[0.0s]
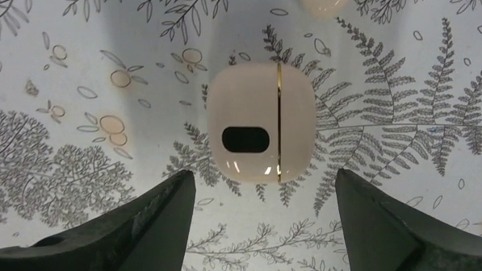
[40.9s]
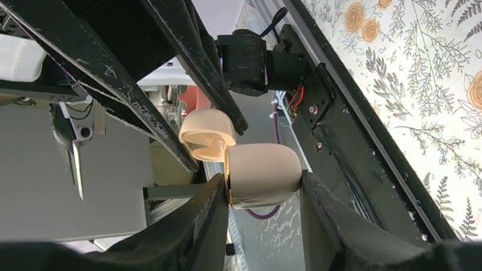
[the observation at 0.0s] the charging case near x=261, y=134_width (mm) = 43
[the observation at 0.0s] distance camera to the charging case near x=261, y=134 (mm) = 137
